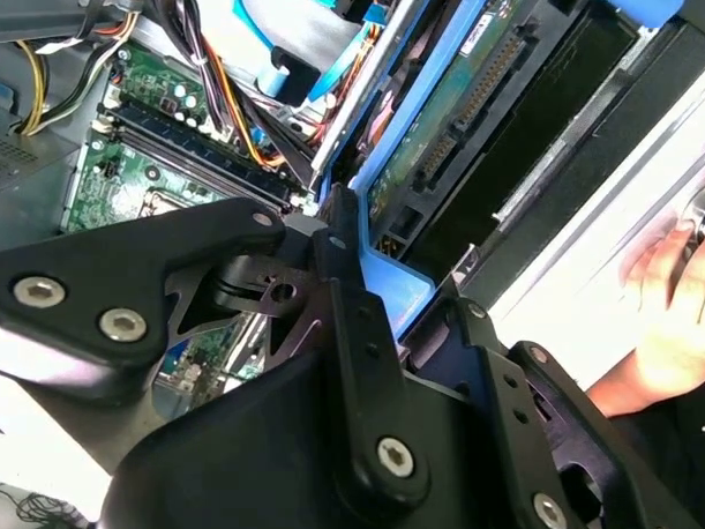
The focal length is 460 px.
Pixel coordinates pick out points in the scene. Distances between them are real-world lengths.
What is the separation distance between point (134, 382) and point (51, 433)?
0.012m

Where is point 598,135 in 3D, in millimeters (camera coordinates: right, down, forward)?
(94, -50, 175)

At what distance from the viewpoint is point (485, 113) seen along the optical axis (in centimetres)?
12.0

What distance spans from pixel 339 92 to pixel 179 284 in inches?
8.25

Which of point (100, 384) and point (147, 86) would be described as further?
point (147, 86)

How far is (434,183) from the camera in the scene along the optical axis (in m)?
0.129

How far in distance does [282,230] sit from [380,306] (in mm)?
33

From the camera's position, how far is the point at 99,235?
0.079 meters

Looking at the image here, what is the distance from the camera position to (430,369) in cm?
11.9

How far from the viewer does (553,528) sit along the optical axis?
65mm

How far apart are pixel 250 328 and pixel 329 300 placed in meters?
0.260

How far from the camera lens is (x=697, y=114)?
0.340 m

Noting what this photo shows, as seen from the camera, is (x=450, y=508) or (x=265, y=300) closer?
(x=450, y=508)

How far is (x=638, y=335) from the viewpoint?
419mm

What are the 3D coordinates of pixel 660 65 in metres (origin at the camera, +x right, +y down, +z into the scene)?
(0.110, -0.071, 0.162)

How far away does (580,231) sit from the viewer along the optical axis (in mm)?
389

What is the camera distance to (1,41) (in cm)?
19.3

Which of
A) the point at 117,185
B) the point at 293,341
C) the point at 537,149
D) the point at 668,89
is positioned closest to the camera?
the point at 293,341

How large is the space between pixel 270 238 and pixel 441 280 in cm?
5.7

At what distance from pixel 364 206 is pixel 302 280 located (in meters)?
0.045

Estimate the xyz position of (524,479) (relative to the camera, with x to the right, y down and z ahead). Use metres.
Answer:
(0.027, 0.034, 0.071)

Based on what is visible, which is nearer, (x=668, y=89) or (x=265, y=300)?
(x=265, y=300)

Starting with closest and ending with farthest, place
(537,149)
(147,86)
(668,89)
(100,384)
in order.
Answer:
(100,384), (537,149), (668,89), (147,86)
